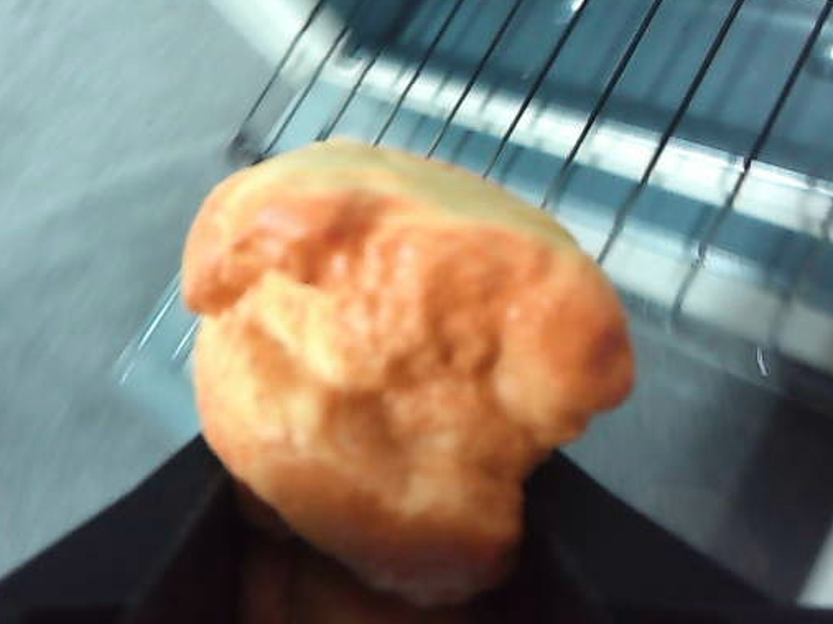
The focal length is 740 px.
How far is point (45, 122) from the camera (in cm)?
52.7
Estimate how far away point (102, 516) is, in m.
0.082
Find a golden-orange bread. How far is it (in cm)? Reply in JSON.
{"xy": [409, 335], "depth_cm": 7.6}
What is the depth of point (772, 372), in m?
0.243
